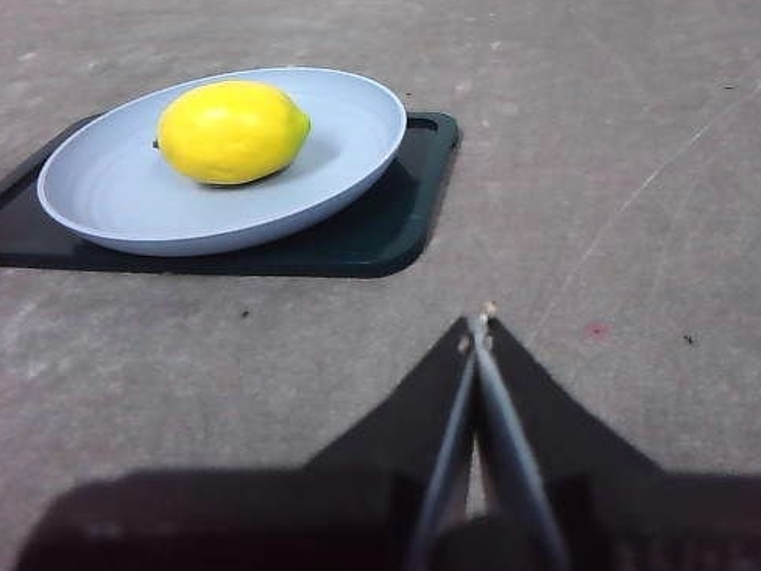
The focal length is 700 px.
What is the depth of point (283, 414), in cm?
27.6
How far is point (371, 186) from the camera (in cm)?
40.5
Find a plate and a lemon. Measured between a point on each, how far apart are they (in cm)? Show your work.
Plate: at (122, 202), depth ≈ 39.6 cm
Lemon: at (231, 131), depth ≈ 37.1 cm
Offset across the image ≈ 7.8 cm
Depth offset = 39.6 − 37.1 = 2.5 cm
Total distance = √(offset across the image² + depth offset²) = √(7.8² + 2.5²) = 8.2 cm
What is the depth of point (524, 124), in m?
0.469
